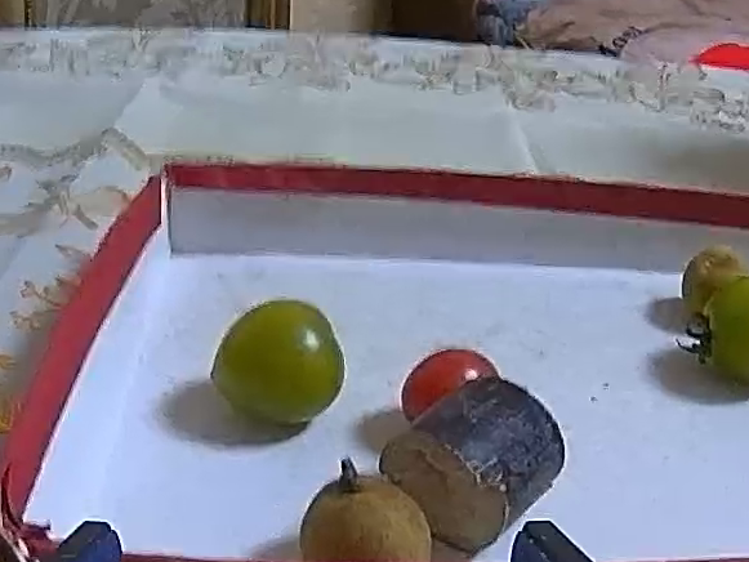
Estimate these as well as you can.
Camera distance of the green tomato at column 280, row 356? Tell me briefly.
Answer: 0.256 meters.
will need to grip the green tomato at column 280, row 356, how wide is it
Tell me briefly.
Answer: Best guess: 0.035 meters.
